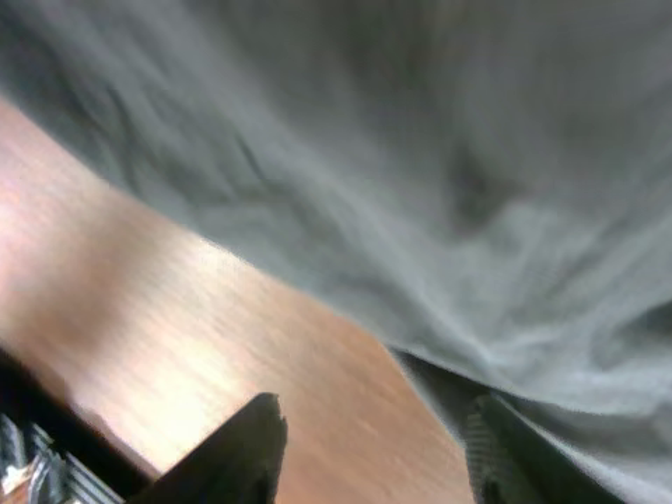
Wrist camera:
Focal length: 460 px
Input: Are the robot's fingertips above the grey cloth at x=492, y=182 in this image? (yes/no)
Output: No.
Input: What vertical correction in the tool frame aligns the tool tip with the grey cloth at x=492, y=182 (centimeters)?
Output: Up by 3cm.
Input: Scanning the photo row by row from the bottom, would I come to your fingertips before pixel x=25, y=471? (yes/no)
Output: No.
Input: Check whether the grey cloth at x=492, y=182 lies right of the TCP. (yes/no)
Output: Yes.
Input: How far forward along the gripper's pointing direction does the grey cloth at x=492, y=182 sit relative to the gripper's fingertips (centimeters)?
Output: 6cm.
